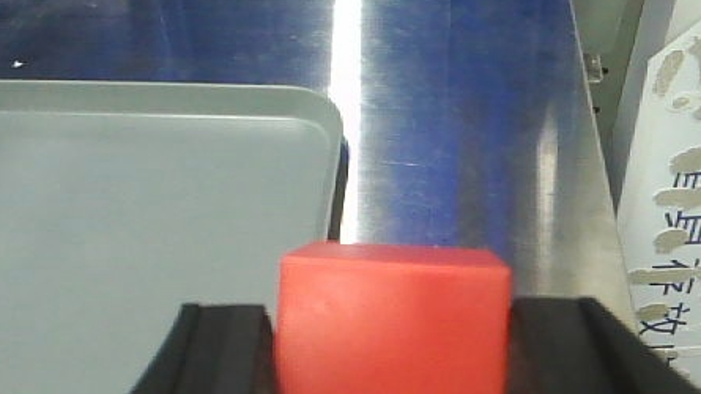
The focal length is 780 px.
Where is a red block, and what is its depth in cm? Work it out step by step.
Location: (389, 330)
Edge pixels: (276, 370), (503, 379)
Size in the image = sqrt((503 - 276)^2 + (379 - 370)^2) = 227 px
Physical size ≈ 3.1 cm
Depth = focal length * physical size / size in the image = 780 * 3.1 / 227 = 10.7 cm
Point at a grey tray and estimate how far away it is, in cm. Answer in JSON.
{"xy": [60, 211], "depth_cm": 39.0}
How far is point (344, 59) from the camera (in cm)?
48.9
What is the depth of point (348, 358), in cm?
10.6
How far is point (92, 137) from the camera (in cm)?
43.0
